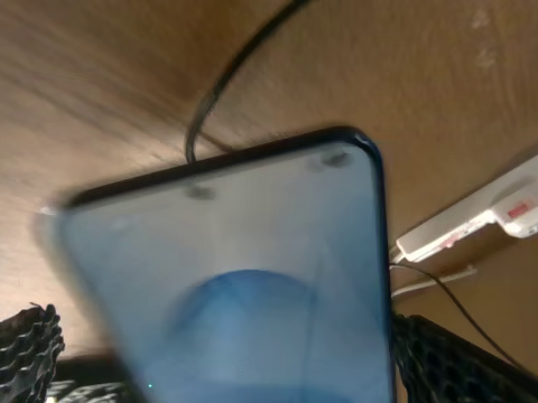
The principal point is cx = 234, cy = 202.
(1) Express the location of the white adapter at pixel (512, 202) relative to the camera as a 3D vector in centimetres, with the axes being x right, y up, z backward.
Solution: (29.0, 0.0, -37.3)
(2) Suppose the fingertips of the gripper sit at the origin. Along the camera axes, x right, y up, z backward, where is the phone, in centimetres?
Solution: (-0.2, 2.3, 1.2)
